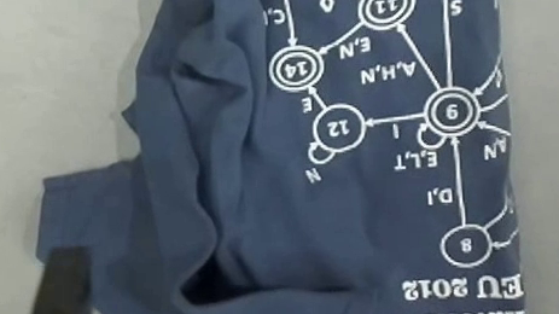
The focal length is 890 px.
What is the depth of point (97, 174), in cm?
51.7
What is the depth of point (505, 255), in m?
0.491
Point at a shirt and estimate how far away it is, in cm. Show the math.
Pixel: (272, 208)
Edge pixels: (37, 235), (510, 177)
Size in pixels = √((510 - 37)² + (235 - 177)²) = 477 px
Physical size ≈ 26.4 cm
Distance from the camera = focal length · physical size / size in pixels = 890 · 26.4 / 477 = 49.3 cm
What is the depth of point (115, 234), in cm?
51.5
